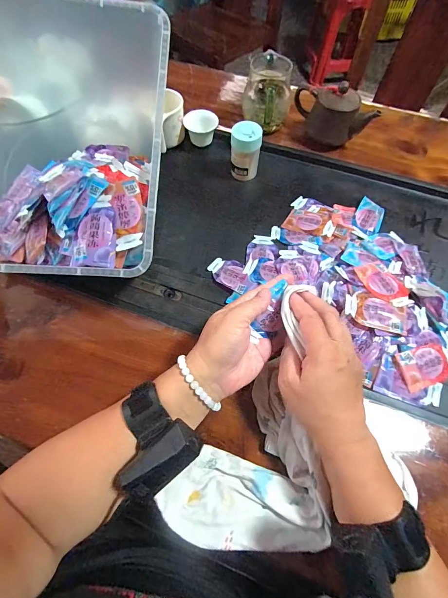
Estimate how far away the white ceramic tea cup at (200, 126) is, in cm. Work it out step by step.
Endpoints: (200, 109), (200, 148)
True size ≈ 7.0 cm
Apparent size = 148 - 109 = 39 px
Focal length ≈ 300 px
Distance = focal length * true size / apparent size = 300 * 7.0 / 39 = 53.8 cm
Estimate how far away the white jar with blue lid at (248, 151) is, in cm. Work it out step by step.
Endpoints: (246, 120), (246, 181)
True size ≈ 10.1 cm
Apparent size = 181 - 120 = 61 px
Distance = focal length * true size / apparent size = 300 * 10.1 / 61 = 49.7 cm
